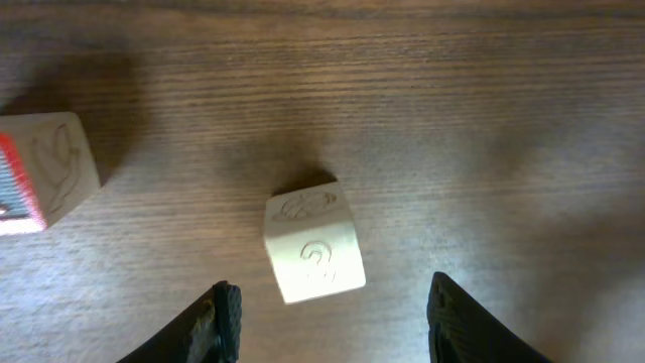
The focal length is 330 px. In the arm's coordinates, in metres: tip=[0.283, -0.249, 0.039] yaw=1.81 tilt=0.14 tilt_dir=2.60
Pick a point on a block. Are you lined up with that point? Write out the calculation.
Block: pixel (309, 232)
Spot straight below the gripper: (316, 267)
Error right in the picture ≈ -0.002 m
Error up in the picture ≈ 0.013 m
Picture right, in the arm's axes = (cos(yaw), sin(yaw)) = (cos(1.81), sin(1.81)) = (-0.237, 0.972)
Picture up, in the arm's axes = (-sin(yaw), cos(yaw)) = (-0.972, -0.237)
Move = error right · picture right + error up · picture up = -0.002 · (-0.237, 0.972) + 0.013 · (-0.972, -0.237) = (-0.012, -0.005) m
Goal = tip + move = (0.283, -0.249) + (-0.012, -0.005) = (0.271, -0.254) m
Length of the move = √((-0.012)² + (-0.005)²) = 0.013 m
Lined up (within 0.02 m)? 0.013 < 0.02, so yes
